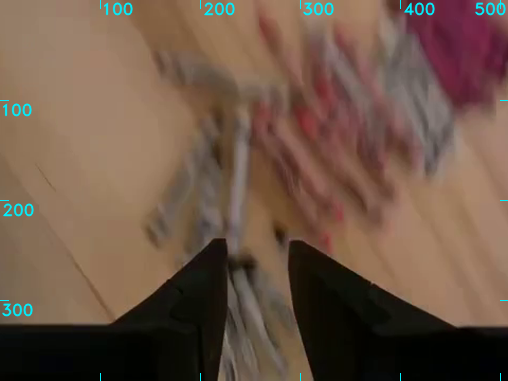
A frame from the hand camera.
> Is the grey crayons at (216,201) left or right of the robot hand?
left
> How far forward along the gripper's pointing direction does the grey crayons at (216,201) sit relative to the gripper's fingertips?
about 10.5 cm
